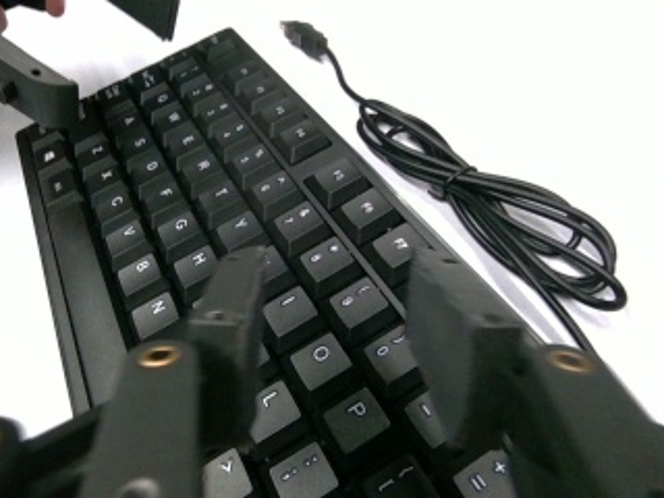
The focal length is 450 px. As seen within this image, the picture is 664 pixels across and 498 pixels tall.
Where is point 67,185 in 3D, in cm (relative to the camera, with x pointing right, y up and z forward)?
(-11.5, 2.8, 18.6)

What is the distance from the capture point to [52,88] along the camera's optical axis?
0.13 meters

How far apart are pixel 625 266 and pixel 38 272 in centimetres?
22.4

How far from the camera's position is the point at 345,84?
0.709 ft

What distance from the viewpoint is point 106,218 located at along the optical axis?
0.17 m

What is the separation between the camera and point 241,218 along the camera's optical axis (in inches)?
6.36

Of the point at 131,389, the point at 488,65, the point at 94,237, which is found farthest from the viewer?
the point at 488,65

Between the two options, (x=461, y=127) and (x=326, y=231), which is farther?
(x=461, y=127)

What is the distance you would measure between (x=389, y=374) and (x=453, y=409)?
0.05 metres

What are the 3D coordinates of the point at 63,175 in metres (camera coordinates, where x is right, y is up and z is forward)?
(-0.120, 0.033, 0.191)

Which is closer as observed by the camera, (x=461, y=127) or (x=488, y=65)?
(x=461, y=127)

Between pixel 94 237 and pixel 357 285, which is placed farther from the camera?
pixel 94 237

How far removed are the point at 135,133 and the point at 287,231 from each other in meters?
0.10

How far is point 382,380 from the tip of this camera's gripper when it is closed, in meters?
0.03

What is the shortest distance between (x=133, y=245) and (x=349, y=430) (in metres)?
0.10

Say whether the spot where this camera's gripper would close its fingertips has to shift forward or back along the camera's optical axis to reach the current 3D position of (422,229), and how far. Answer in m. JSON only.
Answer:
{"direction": "forward", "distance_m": 0.039}

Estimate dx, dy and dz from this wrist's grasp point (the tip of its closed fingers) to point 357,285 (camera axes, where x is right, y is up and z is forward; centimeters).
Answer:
(0.9, -0.5, 2.8)

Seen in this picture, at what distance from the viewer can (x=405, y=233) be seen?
14.9 centimetres

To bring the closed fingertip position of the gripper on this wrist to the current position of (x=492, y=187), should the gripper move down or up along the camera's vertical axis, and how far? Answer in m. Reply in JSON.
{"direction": "up", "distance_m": 0.029}

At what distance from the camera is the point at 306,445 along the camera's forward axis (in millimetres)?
118

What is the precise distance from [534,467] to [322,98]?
0.20 m

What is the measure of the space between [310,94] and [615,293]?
16.1cm

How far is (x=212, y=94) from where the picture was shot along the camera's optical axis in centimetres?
20.7

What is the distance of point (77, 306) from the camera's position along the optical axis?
5.97 inches

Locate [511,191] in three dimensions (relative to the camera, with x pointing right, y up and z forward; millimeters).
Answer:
(64, 21, 168)

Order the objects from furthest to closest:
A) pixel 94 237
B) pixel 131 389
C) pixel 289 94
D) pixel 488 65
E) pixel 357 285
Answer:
pixel 488 65
pixel 289 94
pixel 94 237
pixel 357 285
pixel 131 389

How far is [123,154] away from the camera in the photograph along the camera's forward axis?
193 millimetres
